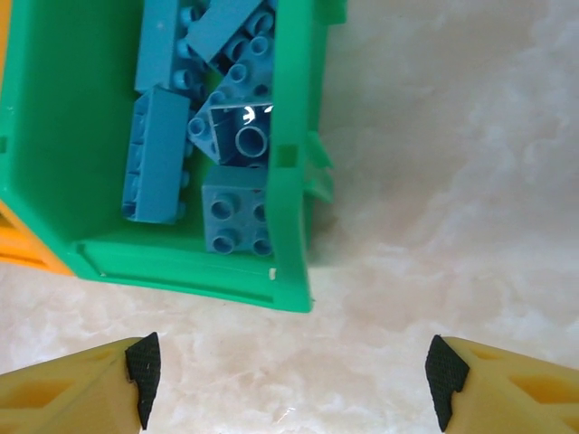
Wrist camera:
In real life, the blue brick at (156, 178) is about 2.5 inches long.
The camera is separated from the blue brick at (156, 178) by 6.6 inches.
Looking through the camera, the green container at (69, 97) is about 6.0 inches away.
